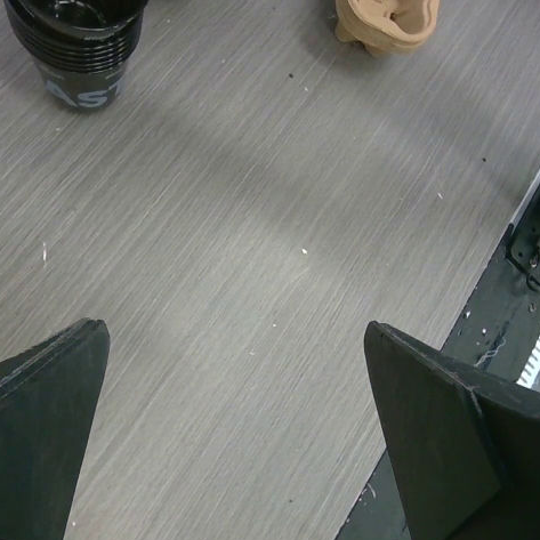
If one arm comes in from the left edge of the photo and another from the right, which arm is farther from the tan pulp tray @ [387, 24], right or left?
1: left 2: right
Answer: 1
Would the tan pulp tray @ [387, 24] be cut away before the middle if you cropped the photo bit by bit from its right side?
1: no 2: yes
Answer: 2
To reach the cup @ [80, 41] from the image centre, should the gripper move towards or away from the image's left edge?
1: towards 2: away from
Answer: 1
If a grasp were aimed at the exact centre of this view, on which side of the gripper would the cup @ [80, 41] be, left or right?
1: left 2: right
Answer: 1
